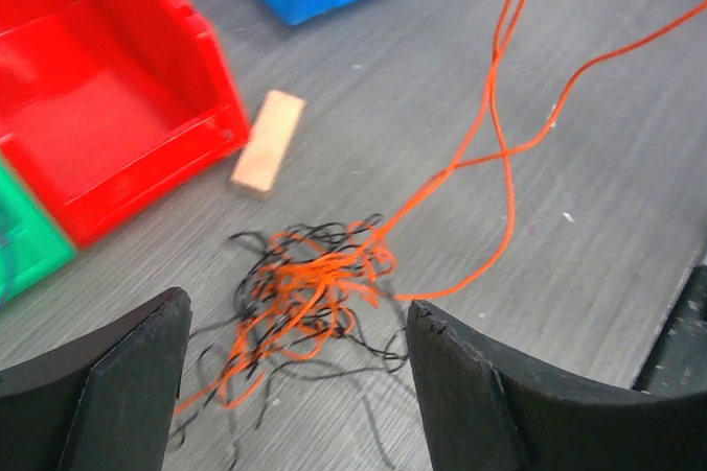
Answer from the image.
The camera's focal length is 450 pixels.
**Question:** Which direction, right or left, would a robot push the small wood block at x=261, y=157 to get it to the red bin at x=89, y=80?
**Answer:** left

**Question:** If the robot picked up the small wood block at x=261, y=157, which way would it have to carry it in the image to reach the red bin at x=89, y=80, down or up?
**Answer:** up

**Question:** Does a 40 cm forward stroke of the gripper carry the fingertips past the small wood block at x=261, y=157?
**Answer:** Yes

